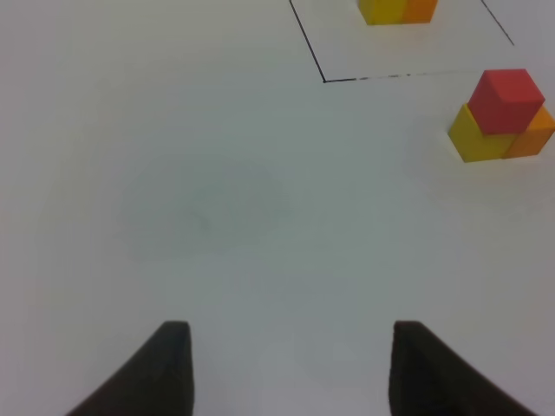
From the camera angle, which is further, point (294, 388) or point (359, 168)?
point (359, 168)

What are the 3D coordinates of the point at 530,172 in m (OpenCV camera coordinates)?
(0.228, -0.029, 0.478)

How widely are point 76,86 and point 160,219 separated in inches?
7.31

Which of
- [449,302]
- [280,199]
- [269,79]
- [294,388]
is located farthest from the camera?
[269,79]

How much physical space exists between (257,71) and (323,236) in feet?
0.685

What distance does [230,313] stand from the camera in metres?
0.382

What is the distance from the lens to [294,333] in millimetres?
375

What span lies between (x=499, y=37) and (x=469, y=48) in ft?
0.143

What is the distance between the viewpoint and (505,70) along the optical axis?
1.475 ft

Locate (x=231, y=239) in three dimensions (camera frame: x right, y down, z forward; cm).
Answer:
(-3.5, 2.8, 42.0)

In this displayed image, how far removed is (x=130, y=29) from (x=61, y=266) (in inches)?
11.64

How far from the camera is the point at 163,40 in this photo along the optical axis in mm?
566

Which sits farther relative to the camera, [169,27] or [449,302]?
[169,27]

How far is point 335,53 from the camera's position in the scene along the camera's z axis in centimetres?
56.8

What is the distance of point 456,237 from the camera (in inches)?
17.01

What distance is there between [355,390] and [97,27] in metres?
0.457

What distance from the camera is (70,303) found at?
0.380 metres

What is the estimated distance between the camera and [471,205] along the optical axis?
0.453 metres

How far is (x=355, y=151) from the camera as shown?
19.04 inches

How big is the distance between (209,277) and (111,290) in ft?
0.234

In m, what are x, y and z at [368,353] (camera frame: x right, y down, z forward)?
(0.065, 0.103, 0.369)

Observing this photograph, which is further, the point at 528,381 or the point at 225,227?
the point at 225,227

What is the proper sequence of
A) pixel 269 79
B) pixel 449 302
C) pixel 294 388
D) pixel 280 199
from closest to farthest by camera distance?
pixel 294 388
pixel 449 302
pixel 280 199
pixel 269 79
